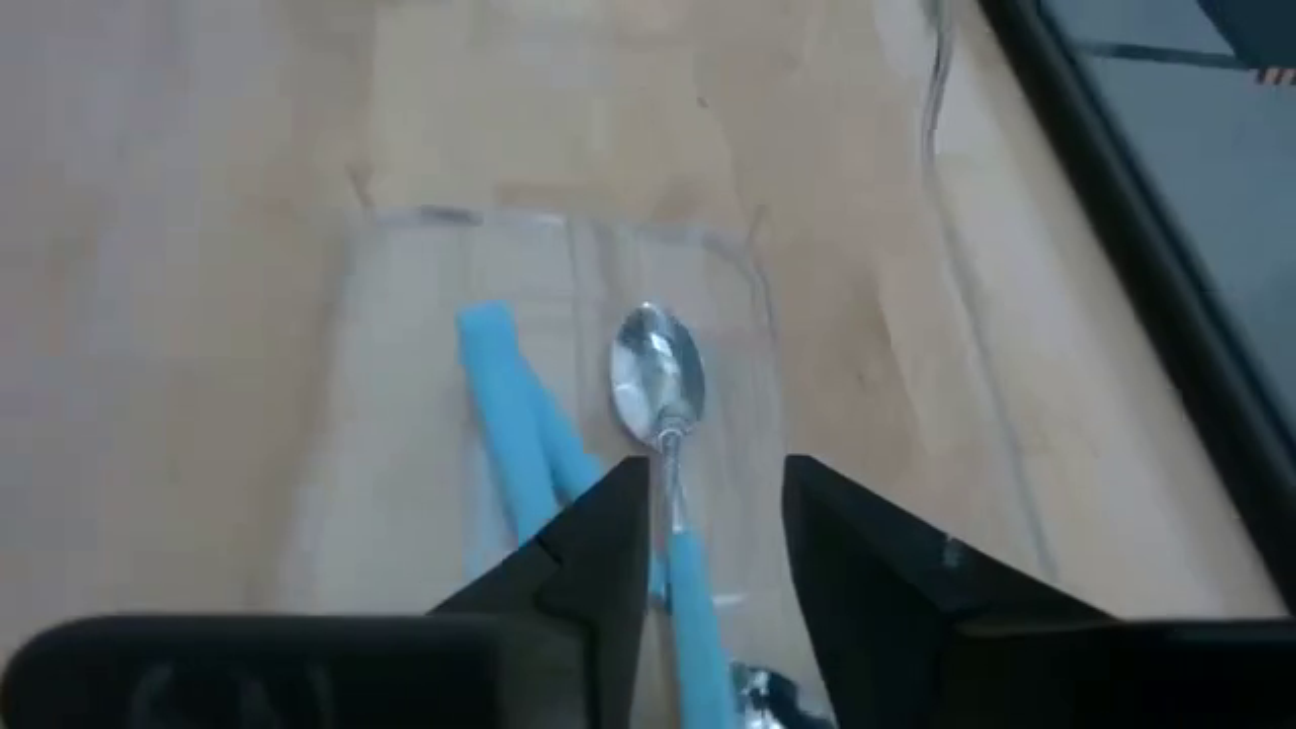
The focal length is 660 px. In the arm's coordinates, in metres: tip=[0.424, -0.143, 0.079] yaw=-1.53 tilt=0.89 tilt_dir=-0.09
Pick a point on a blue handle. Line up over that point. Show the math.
Blue handle: at (709, 659)
Going straight down, the gripper lands at: (645, 582)
Error right in the picture ≈ 0.015 m
Error up in the picture ≈ -0.021 m
Picture right, in the arm's axes = (cos(yaw), sin(yaw)) = (cos(-1.53), sin(-1.53)) = (0.041, -0.999)
Picture up, in the arm's axes = (-sin(yaw), cos(yaw)) = (0.999, 0.041)
Move = error right × picture right + error up × picture up = 0.015 × (0.041, -0.999) + (-0.021) × (0.999, 0.041) = (-0.020, -0.016) m
Goal = tip + move = (0.424, -0.143) + (-0.020, -0.016) = (0.404, -0.159) m
Length of the move = √((-0.020)² + (-0.016)²) = 0.026 m
Lined up before moving (within 0.02 m)? 0.026 ≥ 0.02, so no
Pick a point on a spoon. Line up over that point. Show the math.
Spoon: at (659, 381)
Going straight down, the gripper lands at: (645, 582)
Error right in the picture ≈ 0.002 m
Error up in the picture ≈ 0.060 m
Picture right, in the arm's axes = (cos(yaw), sin(yaw)) = (cos(-1.53), sin(-1.53)) = (0.041, -0.999)
Picture up, in the arm's axes = (-sin(yaw), cos(yaw)) = (0.999, 0.041)
Move = error right × picture right + error up × picture up = 0.002 × (0.041, -0.999) + 0.060 × (0.999, 0.041) = (0.060, 0.000) m
Goal = tip + move = (0.424, -0.143) + (0.060, 0.000) = (0.484, -0.143) m
Length of the move = √(0.060² + 0.000²) = 0.060 m
Lined up before moving (within 0.02 m)? 0.060 ≥ 0.02, so no
